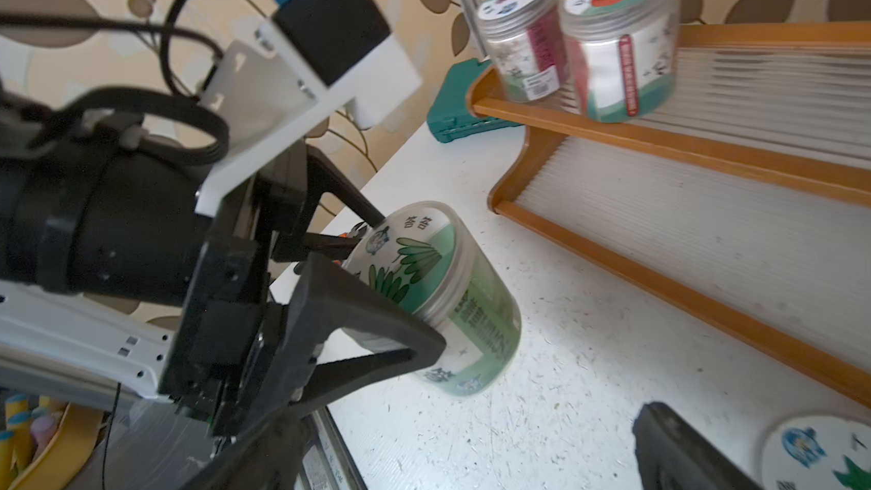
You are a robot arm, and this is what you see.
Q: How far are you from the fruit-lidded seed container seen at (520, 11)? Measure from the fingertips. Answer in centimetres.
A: 32.4
